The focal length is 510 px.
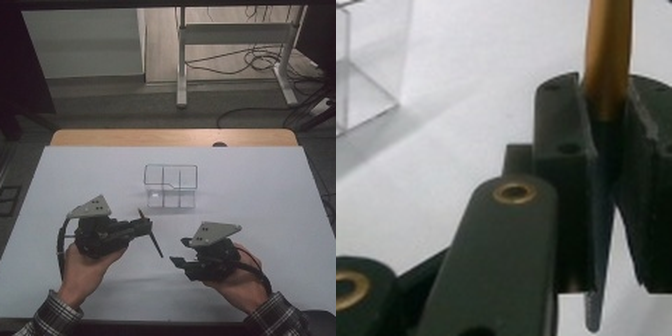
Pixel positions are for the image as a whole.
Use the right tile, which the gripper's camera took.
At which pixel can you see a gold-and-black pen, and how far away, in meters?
[610,15], 0.093 meters

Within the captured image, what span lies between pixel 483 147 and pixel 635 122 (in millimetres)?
226

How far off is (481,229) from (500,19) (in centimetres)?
36.8

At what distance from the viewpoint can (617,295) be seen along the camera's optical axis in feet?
0.875

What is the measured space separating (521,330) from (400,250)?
21.1cm

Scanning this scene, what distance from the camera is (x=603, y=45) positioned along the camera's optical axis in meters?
0.096

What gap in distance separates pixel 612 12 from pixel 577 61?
31.7 centimetres

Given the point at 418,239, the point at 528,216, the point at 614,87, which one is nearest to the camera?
the point at 528,216

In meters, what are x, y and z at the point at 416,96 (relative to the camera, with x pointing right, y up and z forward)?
(-0.054, 0.045, 0.333)

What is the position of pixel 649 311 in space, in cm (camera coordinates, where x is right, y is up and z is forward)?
(7.8, -7.7, 26.3)

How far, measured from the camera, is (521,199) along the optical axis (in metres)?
0.076

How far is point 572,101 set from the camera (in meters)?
0.101

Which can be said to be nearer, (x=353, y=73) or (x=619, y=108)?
(x=619, y=108)

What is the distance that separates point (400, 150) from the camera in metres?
0.300

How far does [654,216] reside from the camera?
8.4 centimetres

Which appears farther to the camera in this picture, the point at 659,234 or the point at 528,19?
the point at 528,19

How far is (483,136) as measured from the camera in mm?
323

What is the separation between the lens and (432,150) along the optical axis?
0.305 metres
